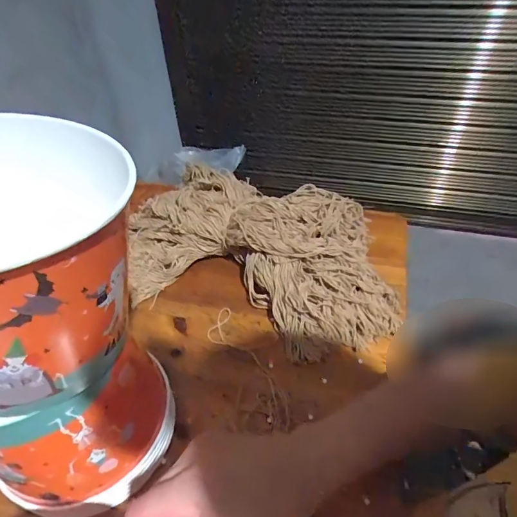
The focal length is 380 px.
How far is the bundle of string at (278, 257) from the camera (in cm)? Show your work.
Opposite edges: (128, 216), (401, 306)
Actual size ≈ 40.2 cm
Apparent size = √((401 - 128)² + (306 - 216)²) = 287 px
Depth = focal length · actual size / apparent size = 380 · 40.2 / 287 = 53.2 cm
